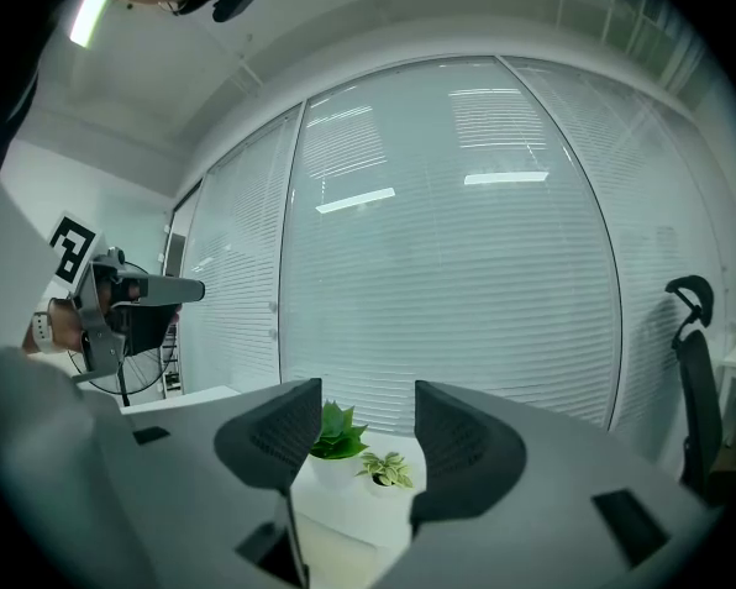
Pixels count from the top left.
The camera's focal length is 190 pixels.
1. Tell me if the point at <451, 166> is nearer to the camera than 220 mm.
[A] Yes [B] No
[B] No
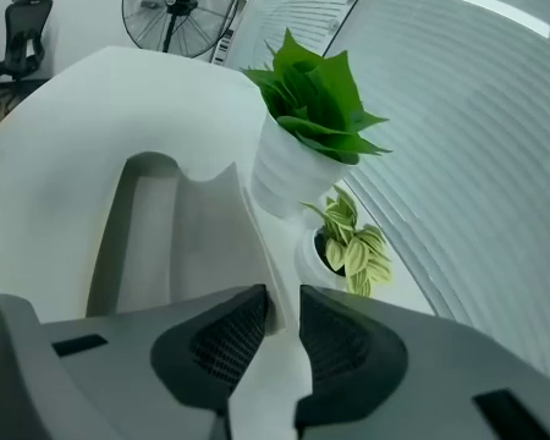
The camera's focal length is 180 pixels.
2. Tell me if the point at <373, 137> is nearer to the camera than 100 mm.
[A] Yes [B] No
[B] No
